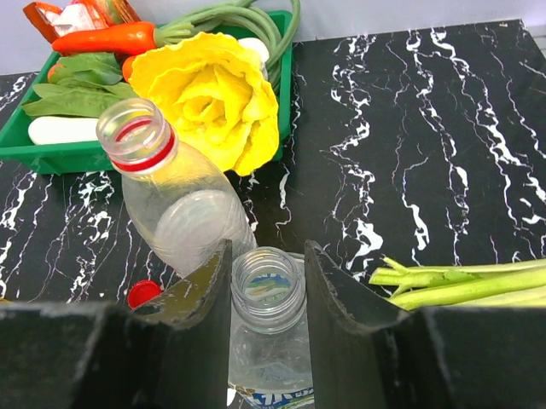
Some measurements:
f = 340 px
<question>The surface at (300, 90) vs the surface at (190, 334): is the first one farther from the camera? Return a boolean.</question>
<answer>true</answer>
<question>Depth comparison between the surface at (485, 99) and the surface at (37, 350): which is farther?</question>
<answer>the surface at (485, 99)</answer>
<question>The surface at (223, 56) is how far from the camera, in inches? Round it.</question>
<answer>approx. 11 inches</answer>
